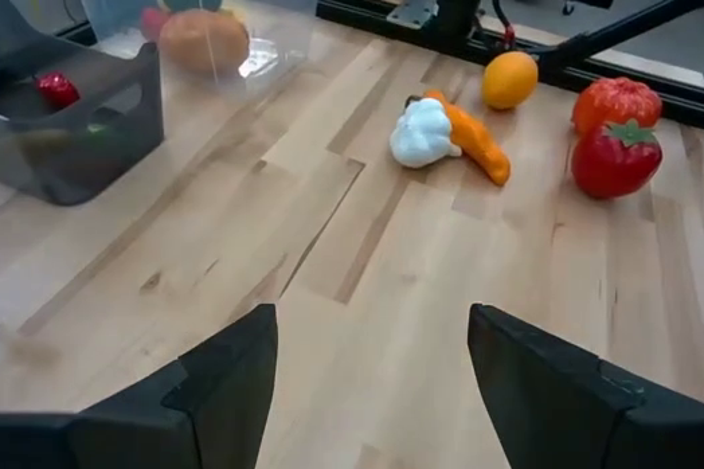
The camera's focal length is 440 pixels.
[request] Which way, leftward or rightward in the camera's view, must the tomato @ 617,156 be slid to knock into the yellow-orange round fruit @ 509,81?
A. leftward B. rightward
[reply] A
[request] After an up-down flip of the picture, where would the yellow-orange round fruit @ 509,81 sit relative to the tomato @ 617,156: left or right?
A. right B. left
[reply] B
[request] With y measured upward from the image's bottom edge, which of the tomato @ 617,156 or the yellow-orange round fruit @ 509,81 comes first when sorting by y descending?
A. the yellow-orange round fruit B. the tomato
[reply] A
